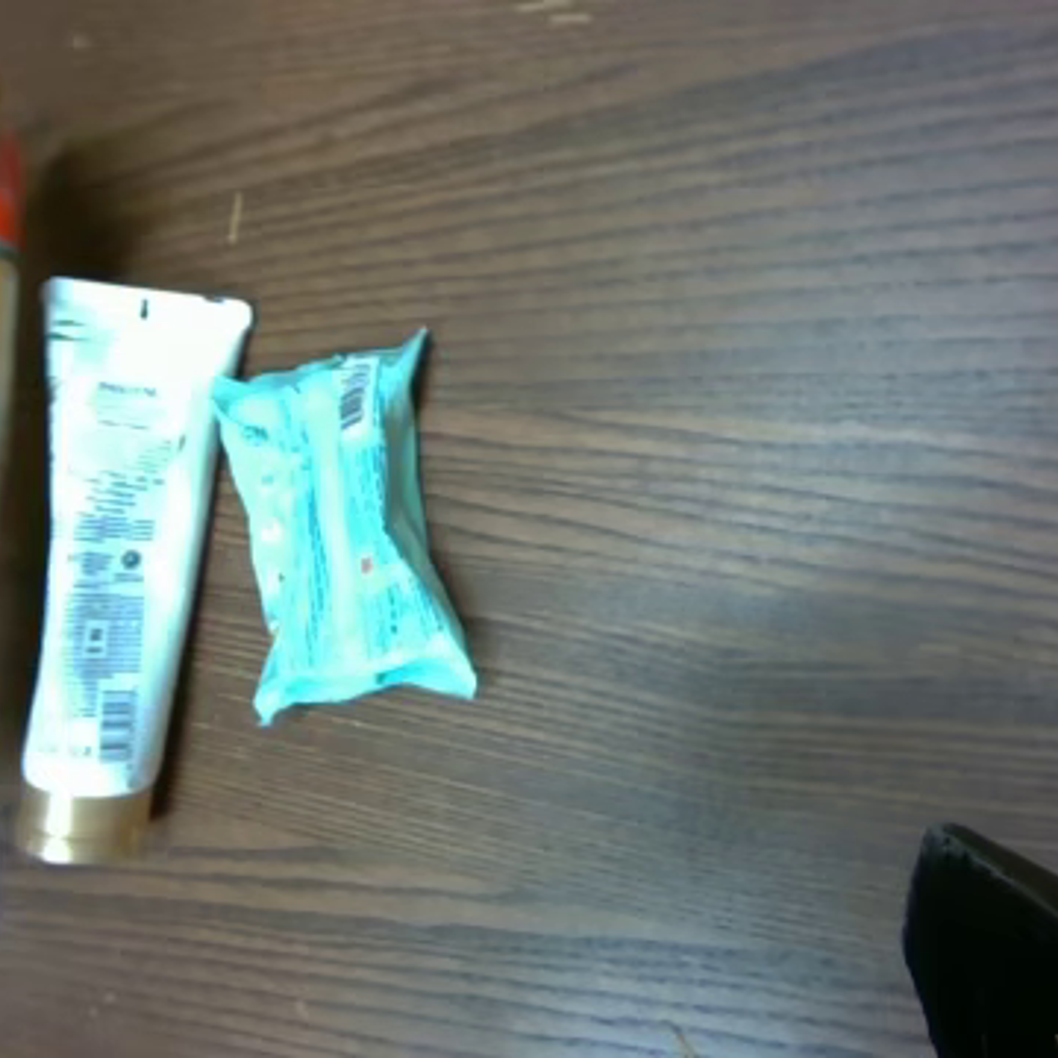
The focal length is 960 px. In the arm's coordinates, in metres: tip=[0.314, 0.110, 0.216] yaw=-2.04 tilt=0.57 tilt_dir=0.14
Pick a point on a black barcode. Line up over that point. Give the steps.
Black barcode: pixel (113, 700)
Spot straight below the gripper: (685, 654)
Error right in the picture ≈ -0.191 m
Error up in the picture ≈ -0.021 m
Picture right, in the arm's axes = (cos(yaw), sin(yaw)) = (cos(-2.04), sin(-2.04)) = (-0.452, -0.892)
Picture up, in the arm's axes = (-sin(yaw), cos(yaw)) = (0.892, -0.452)
Move = error right * picture right + error up * picture up = -0.191 * (-0.452, -0.892) + (-0.021) * (0.892, -0.452) = (0.068, 0.180) m
Goal = tip + move = (0.314, 0.110) + (0.068, 0.180) = (0.382, 0.290) m
Length of the move = sqrt(0.068^2 + 0.180^2) = 0.192 m
Lined up before the move (within 0.02 m)? 0.192 >= 0.02, so no
